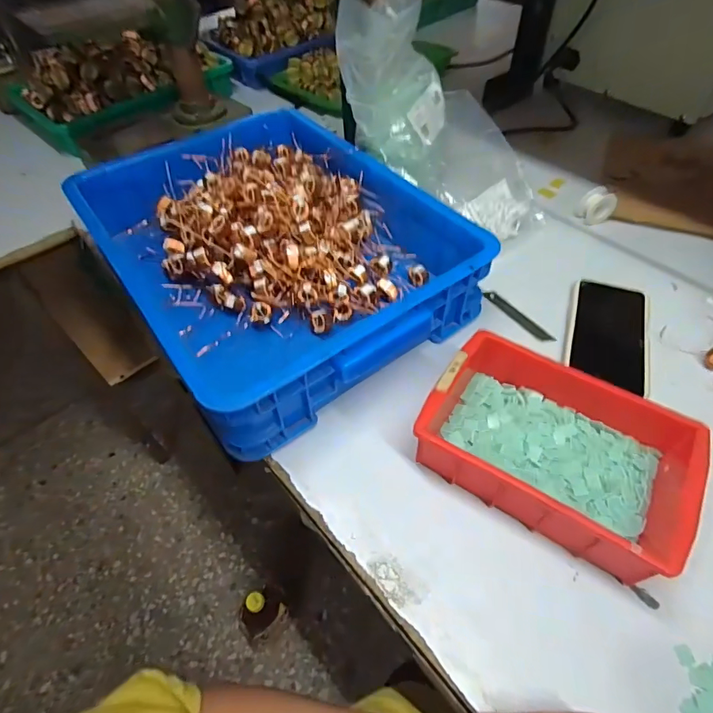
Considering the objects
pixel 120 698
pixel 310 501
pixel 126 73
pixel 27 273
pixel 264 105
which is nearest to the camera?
pixel 120 698

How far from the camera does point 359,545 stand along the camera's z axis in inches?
14.13

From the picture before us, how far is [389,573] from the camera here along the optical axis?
344 mm

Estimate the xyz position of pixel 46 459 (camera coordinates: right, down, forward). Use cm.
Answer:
(-83.0, 27.7, 117.4)

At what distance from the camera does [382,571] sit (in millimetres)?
345

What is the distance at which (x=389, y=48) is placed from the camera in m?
0.559

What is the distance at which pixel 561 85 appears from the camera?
2.732 feet

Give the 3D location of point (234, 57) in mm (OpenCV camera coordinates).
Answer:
(-244, -597, 875)

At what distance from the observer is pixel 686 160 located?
67.6cm

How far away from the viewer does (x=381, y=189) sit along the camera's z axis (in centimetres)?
54.3

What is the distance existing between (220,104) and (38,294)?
646 millimetres

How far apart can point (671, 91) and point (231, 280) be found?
0.759 metres

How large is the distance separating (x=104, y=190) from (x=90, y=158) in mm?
225

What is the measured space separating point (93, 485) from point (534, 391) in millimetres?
1181

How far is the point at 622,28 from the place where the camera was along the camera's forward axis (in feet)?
2.361

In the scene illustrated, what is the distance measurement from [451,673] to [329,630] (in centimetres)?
73.4

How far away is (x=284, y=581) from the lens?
980 millimetres

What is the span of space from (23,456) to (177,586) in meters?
0.593

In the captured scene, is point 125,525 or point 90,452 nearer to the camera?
point 125,525

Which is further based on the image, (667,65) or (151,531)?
(151,531)

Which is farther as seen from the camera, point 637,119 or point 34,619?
point 34,619

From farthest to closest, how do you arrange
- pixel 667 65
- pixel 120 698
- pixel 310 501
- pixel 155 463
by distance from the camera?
pixel 155 463, pixel 667 65, pixel 310 501, pixel 120 698

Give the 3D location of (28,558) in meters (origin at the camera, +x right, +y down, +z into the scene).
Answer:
(-0.772, 0.475, 1.033)
